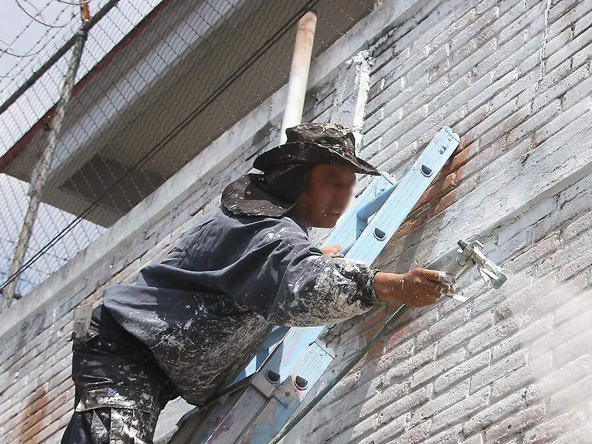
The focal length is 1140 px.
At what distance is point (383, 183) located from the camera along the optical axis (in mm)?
4638

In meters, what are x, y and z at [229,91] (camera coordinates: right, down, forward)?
(-0.46, -0.91, 7.96)

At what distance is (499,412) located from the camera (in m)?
3.87

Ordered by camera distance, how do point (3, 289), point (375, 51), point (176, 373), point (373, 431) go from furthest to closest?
1. point (3, 289)
2. point (375, 51)
3. point (373, 431)
4. point (176, 373)

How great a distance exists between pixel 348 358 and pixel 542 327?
3.53 ft

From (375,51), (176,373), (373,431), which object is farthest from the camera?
(375,51)

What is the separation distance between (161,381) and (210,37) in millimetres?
4482

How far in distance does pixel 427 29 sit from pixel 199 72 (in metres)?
2.99

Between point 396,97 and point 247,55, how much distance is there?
2.48 meters

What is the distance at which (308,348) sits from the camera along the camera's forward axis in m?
3.75

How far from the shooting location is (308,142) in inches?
141

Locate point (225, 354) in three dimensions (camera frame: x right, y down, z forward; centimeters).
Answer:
(-22, 41, 359)

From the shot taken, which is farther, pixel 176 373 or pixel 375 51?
pixel 375 51

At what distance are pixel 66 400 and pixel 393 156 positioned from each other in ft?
8.39

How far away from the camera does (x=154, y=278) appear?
364 cm

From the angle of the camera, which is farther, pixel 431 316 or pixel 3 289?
pixel 3 289

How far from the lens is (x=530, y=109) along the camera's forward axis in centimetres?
450

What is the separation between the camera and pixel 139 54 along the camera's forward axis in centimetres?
840

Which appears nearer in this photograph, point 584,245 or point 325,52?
point 584,245

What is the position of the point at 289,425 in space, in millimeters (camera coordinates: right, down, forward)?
(-20, 639, 3589)

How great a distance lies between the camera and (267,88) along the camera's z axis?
7568 mm

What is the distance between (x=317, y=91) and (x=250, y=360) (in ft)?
8.48

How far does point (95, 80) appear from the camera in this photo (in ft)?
28.4
